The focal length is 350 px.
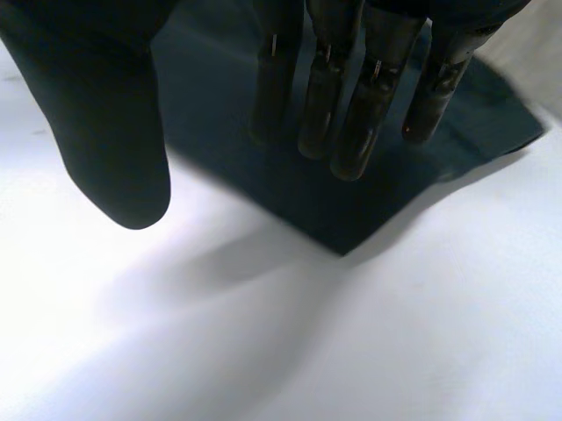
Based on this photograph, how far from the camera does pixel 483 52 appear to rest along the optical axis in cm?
60.0

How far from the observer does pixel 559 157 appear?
17.28 inches

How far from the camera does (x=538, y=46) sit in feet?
1.77

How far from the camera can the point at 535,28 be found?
538 mm

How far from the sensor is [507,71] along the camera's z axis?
1.902 ft
